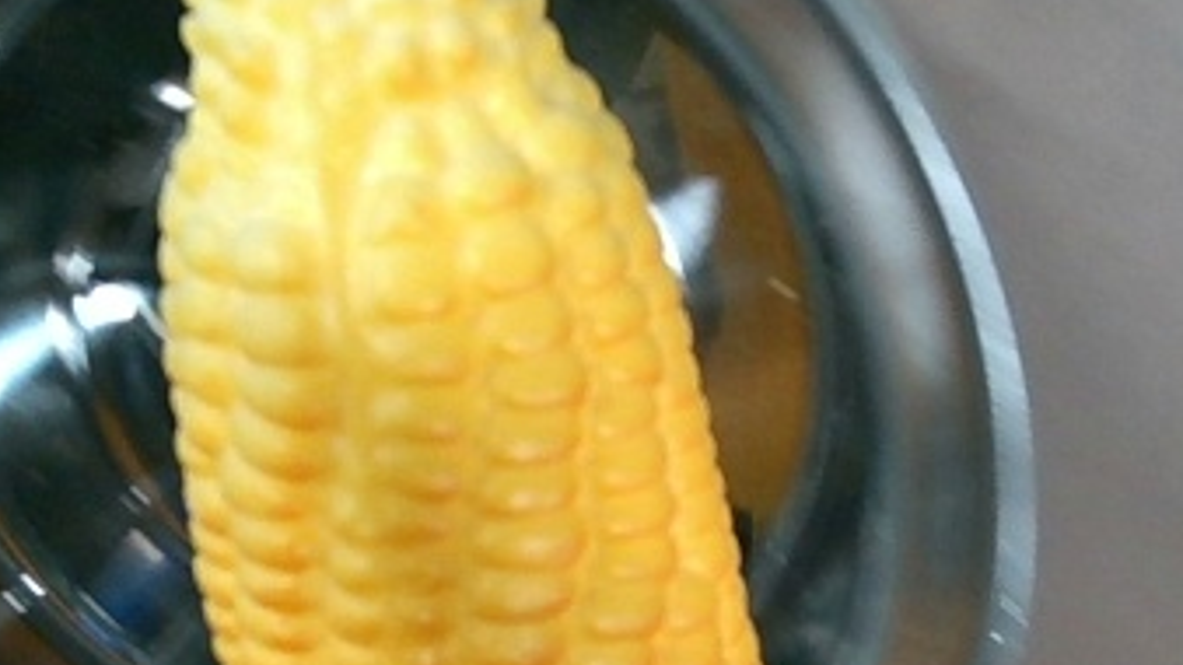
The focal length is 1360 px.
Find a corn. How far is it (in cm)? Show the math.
Pixel: (463, 523)
Edge pixels: (193, 526), (706, 416)
Apparent span = √((706 − 193)² + (526 − 416)²) = 525 px
Physical span ≈ 3.8 cm
Depth = focal length × physical span / apparent span = 1360 × 3.8 / 525 = 9.8 cm
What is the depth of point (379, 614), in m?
0.09
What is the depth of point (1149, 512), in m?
0.32
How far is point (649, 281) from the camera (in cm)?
9.4
